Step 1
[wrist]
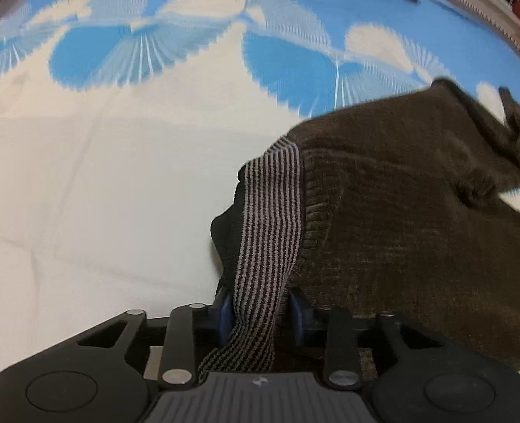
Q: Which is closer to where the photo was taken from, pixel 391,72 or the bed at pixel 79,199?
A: the bed at pixel 79,199
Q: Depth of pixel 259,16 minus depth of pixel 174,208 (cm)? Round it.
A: around 13 centimetres
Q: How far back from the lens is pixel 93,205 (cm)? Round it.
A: around 23 centimetres
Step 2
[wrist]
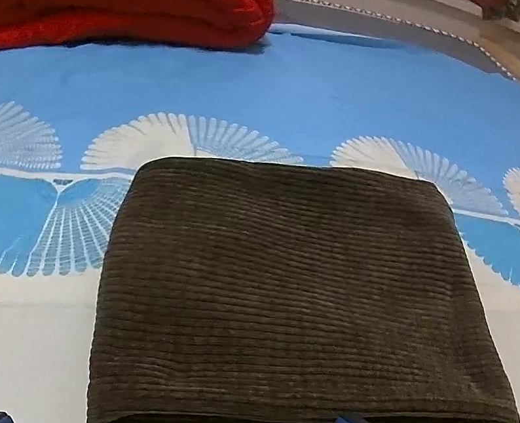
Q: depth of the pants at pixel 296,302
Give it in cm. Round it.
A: around 36 centimetres
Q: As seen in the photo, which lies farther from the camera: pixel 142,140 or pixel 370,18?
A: pixel 370,18
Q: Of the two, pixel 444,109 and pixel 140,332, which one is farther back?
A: pixel 444,109
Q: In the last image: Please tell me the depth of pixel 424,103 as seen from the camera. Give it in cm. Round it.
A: around 89 centimetres
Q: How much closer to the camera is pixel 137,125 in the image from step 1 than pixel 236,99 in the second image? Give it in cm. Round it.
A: 48 centimetres
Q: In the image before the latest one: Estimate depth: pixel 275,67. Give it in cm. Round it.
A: around 33 centimetres
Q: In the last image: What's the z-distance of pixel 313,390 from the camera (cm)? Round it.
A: around 31 centimetres
